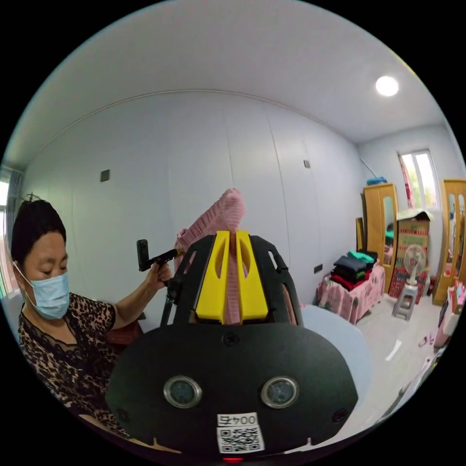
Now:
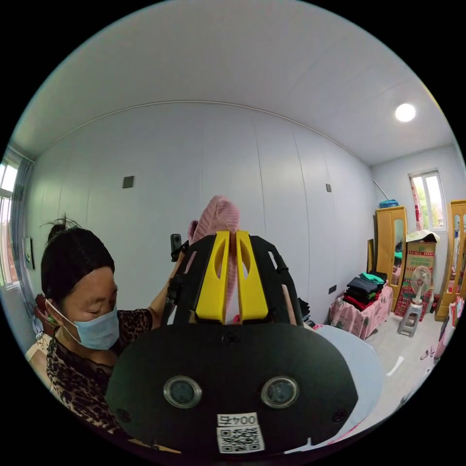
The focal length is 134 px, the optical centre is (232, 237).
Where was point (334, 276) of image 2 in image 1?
[319, 255]
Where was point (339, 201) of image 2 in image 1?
[321, 179]
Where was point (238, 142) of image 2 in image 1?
[206, 127]
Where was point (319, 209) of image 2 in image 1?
[297, 188]
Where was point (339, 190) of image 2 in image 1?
[321, 168]
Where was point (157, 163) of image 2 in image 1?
[128, 156]
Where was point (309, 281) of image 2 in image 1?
[291, 262]
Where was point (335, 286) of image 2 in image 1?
[320, 265]
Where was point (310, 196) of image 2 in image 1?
[287, 175]
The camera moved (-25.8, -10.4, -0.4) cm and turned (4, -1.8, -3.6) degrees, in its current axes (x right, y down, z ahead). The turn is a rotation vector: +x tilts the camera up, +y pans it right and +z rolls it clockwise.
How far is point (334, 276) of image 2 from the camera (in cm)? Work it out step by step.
Match in image 1: (319, 255)
Lens distortion: too large to triangulate
Estimated depth ≈ 182.3 cm
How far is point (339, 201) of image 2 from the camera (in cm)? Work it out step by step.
Match in image 1: (321, 179)
Lens distortion: too large to triangulate
Estimated depth ≈ 186.5 cm
